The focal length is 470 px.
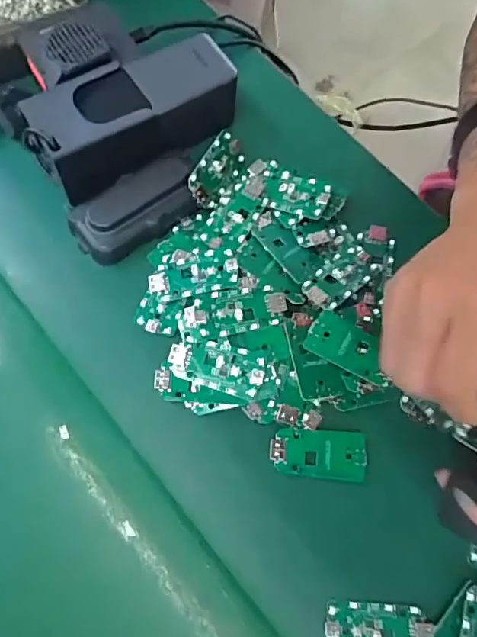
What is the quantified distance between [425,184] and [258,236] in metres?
0.278

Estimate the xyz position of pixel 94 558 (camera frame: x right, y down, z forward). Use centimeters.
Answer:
(-23.7, 39.4, 74.1)

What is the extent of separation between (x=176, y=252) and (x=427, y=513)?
0.258 metres

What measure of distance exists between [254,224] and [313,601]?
25.9 centimetres

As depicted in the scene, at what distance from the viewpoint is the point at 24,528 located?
2.451 ft

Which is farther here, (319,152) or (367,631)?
(319,152)

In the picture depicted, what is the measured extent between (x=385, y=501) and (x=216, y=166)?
0.276 meters

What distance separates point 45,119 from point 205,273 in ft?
0.500

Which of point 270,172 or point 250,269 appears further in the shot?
point 270,172

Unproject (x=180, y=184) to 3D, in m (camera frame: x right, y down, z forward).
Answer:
(-0.044, -0.100, 0.359)

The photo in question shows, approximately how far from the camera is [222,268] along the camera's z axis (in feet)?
1.108

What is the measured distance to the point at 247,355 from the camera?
314 millimetres

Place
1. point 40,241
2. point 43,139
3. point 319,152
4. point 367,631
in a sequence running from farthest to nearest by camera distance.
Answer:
point 319,152, point 40,241, point 43,139, point 367,631

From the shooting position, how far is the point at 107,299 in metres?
0.344

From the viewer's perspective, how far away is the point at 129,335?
335mm

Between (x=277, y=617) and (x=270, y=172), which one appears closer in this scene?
(x=277, y=617)

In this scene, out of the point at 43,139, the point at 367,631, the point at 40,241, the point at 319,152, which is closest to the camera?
the point at 367,631

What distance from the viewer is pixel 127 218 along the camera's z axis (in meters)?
0.345

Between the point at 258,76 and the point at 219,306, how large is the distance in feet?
0.763

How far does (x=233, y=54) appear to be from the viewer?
17.03 inches

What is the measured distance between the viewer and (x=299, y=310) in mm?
337

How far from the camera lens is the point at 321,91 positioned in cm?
131.4

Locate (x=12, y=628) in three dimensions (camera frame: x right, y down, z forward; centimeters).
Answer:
(-31.0, 42.4, 61.0)
